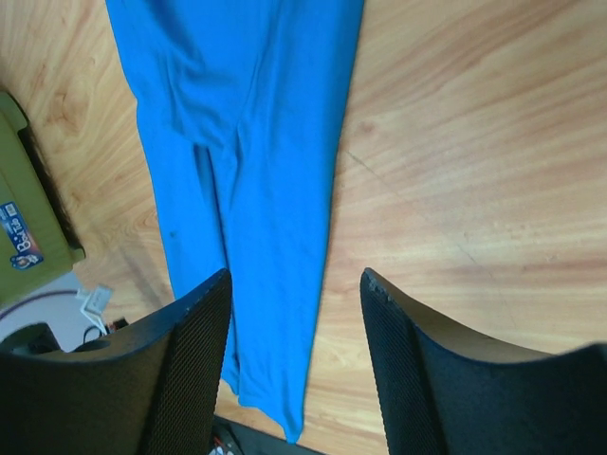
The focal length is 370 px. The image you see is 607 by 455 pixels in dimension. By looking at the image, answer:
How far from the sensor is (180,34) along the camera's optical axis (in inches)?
11.11

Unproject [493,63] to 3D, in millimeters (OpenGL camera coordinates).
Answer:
(95, 80, -178)

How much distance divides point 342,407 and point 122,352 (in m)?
0.392

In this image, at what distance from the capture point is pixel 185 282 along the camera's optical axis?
1.570 feet

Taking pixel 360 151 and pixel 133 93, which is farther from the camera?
pixel 133 93

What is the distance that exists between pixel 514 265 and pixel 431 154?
0.083m

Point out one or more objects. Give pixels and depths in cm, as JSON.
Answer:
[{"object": "blue t-shirt", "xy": [246, 142], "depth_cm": 29.8}, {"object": "tub", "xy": [28, 209], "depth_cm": 59.8}]

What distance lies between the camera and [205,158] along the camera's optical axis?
0.342 m

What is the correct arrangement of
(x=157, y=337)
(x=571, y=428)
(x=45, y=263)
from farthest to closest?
1. (x=45, y=263)
2. (x=157, y=337)
3. (x=571, y=428)

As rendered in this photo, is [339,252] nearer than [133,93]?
Yes

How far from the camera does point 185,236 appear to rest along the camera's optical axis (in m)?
0.427

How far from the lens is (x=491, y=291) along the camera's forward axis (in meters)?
0.235

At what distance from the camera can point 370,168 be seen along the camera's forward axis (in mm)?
248

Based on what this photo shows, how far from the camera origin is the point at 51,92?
1.582 feet

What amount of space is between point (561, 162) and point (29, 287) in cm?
76.5

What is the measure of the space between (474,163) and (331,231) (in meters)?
0.123

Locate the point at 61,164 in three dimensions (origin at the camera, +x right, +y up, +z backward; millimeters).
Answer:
(-380, 98, -579)

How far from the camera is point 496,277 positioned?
0.749 feet
